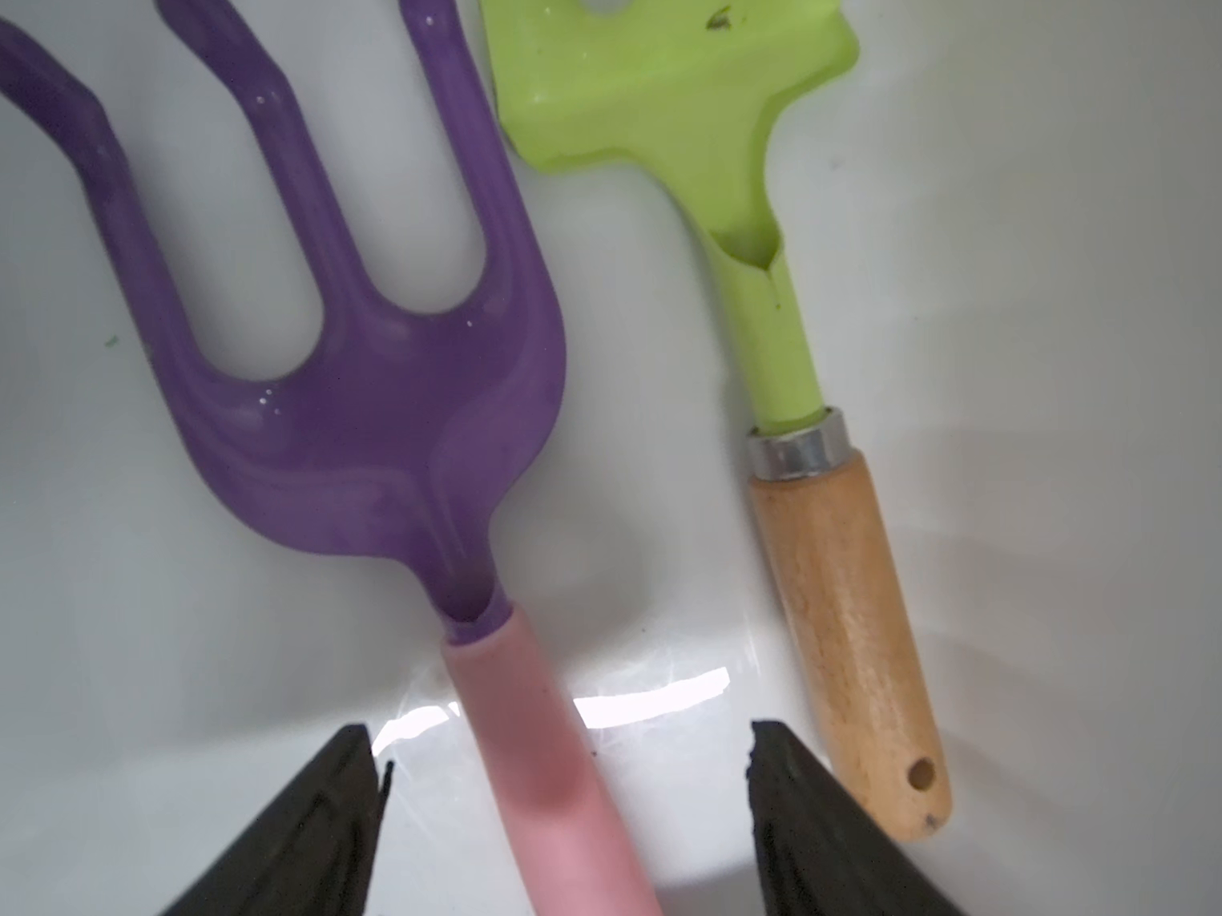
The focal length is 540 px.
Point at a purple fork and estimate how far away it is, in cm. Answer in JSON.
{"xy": [364, 457], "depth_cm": 9.8}
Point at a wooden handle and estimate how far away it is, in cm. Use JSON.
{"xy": [823, 526], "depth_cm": 10.2}
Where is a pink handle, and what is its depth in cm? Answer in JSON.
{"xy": [582, 874], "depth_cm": 10.2}
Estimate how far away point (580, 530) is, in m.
0.114
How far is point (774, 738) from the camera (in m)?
0.086
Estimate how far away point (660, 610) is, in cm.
12.0
